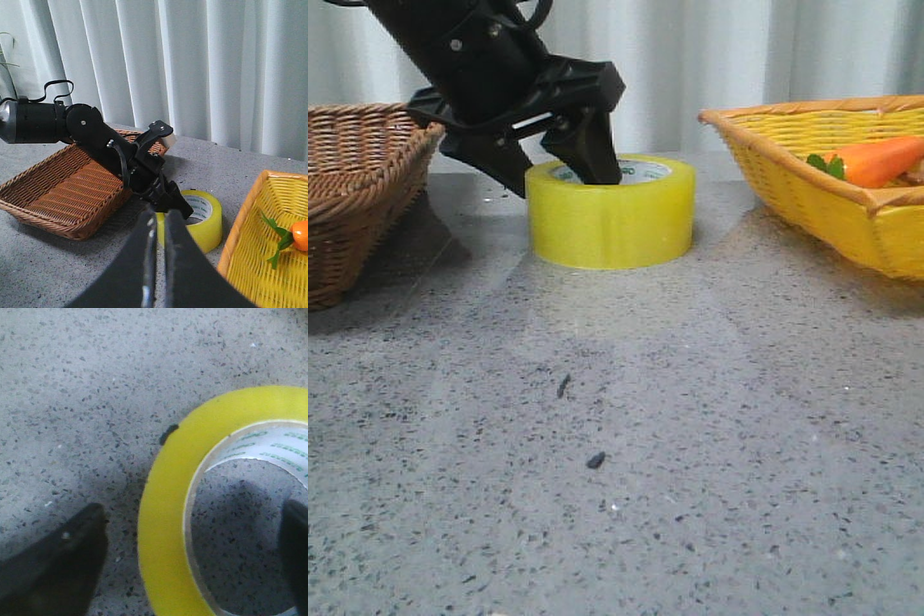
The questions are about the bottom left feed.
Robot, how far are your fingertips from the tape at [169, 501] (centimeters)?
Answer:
2.0 cm
